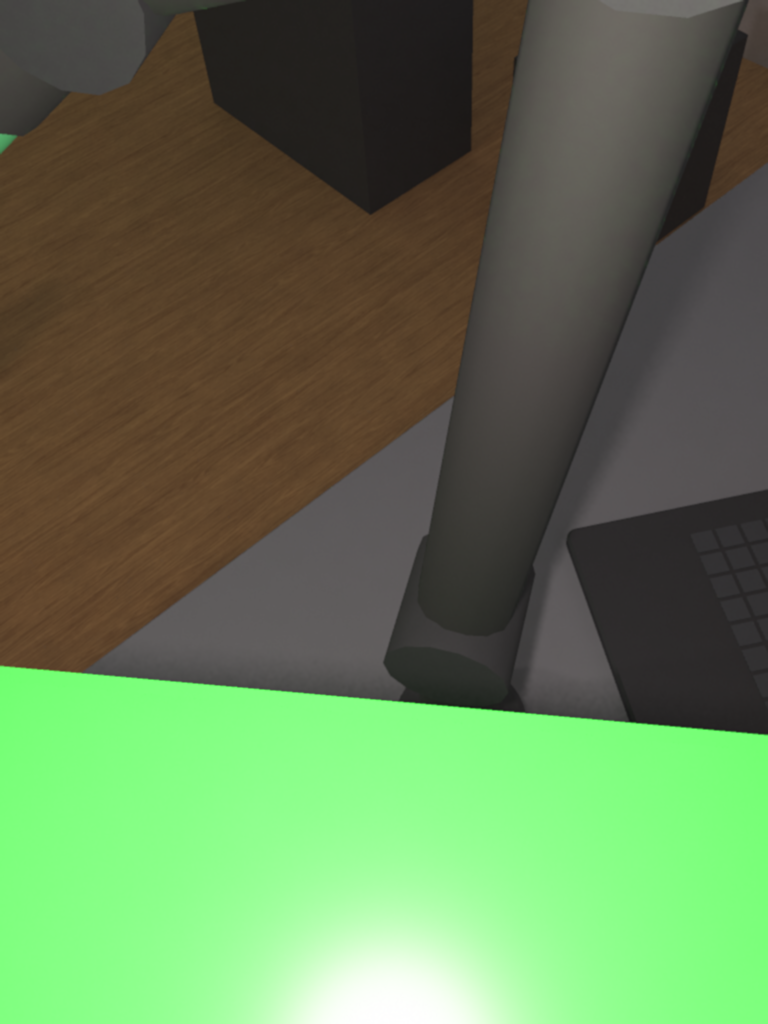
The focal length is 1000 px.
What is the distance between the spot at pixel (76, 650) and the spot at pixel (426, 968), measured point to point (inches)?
61 in.
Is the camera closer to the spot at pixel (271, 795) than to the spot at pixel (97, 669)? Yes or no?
Yes.
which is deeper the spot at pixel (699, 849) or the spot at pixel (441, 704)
The spot at pixel (441, 704).
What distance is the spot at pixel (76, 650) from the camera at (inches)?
66 in.
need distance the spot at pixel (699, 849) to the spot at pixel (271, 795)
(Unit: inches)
4 in.
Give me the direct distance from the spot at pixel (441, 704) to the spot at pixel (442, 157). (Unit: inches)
76 in.
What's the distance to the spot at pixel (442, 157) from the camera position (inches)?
89 in.
